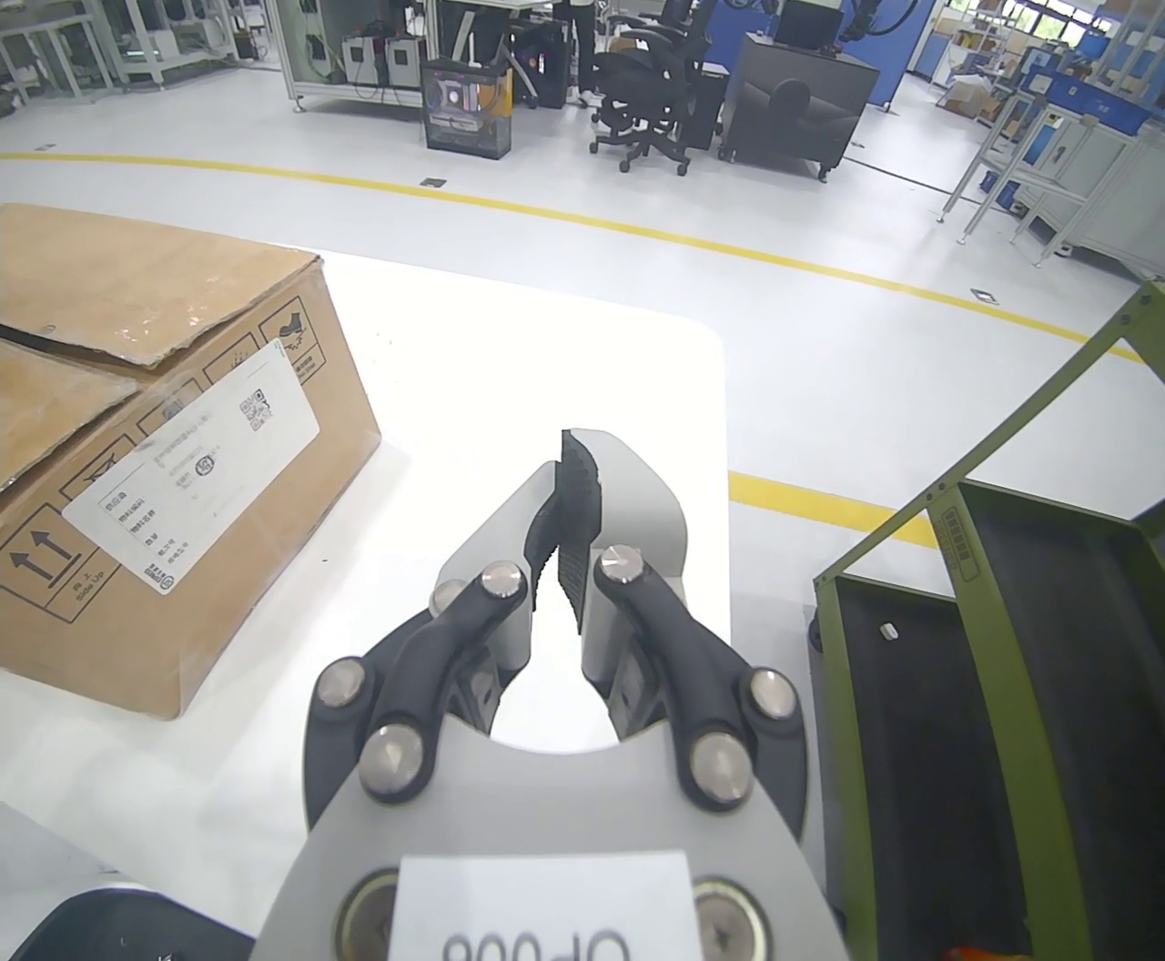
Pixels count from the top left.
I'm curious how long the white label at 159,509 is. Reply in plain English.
It measures roughly 0.130 m.

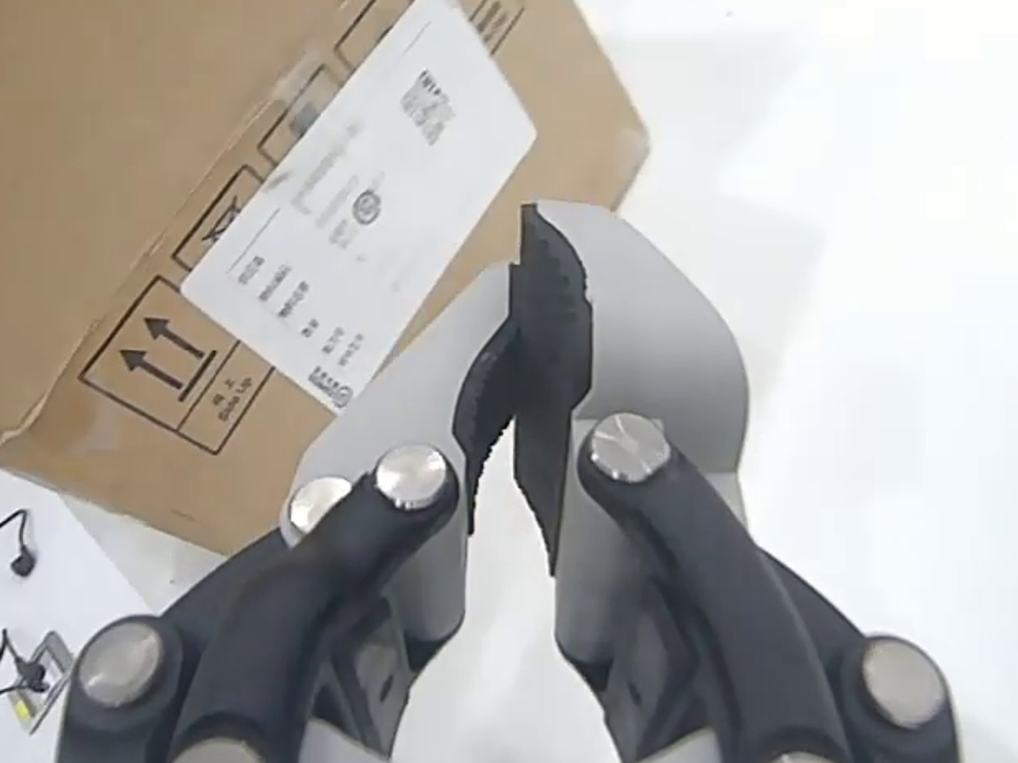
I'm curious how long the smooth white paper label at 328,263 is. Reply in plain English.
It measures roughly 0.124 m.

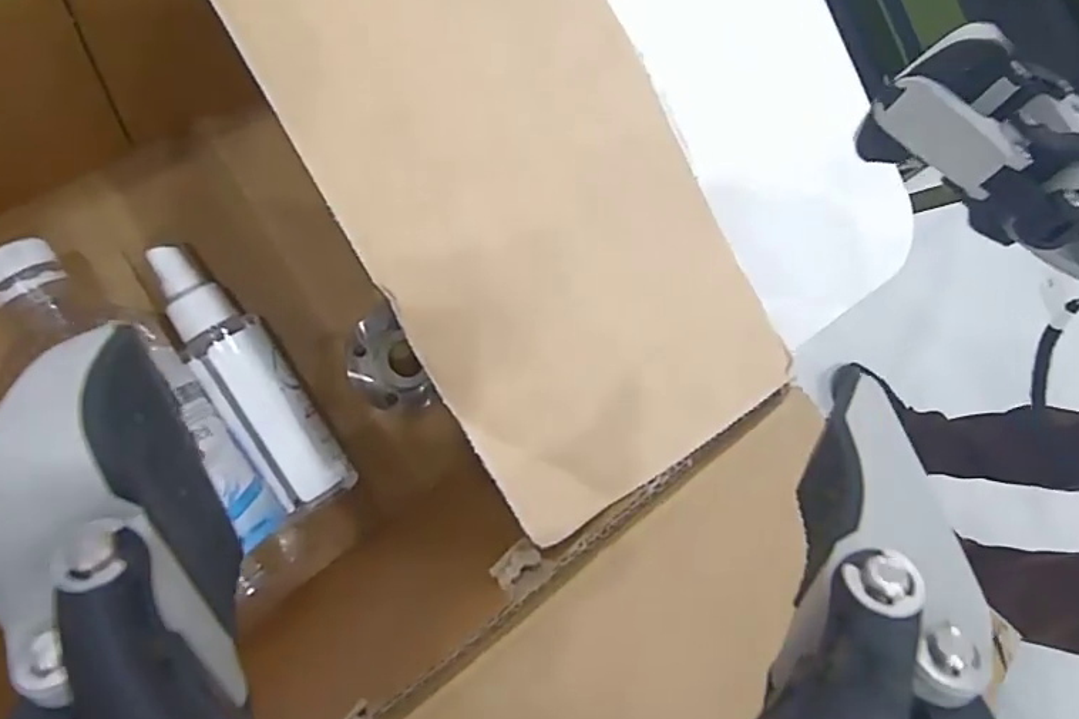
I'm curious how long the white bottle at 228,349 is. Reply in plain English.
It measures roughly 0.140 m.

